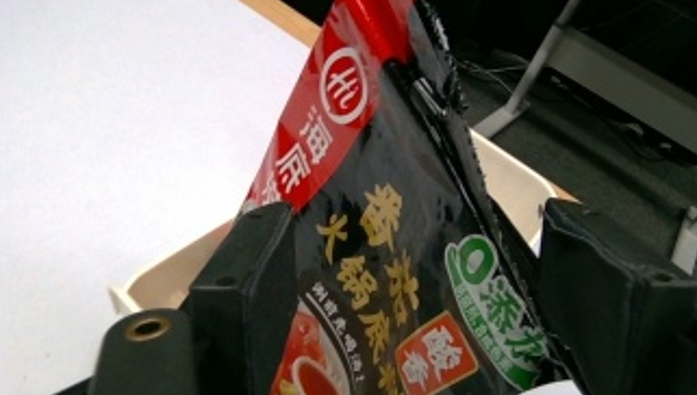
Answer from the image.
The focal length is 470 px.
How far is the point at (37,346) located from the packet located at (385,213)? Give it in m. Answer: 0.215 metres
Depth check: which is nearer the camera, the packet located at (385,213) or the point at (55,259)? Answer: The packet located at (385,213)
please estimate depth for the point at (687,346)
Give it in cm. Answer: 6.3 centimetres
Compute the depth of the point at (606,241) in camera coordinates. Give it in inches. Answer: 3.0 inches
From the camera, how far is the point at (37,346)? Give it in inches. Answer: 10.1 inches
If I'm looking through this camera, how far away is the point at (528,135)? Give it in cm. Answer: 173.3 centimetres
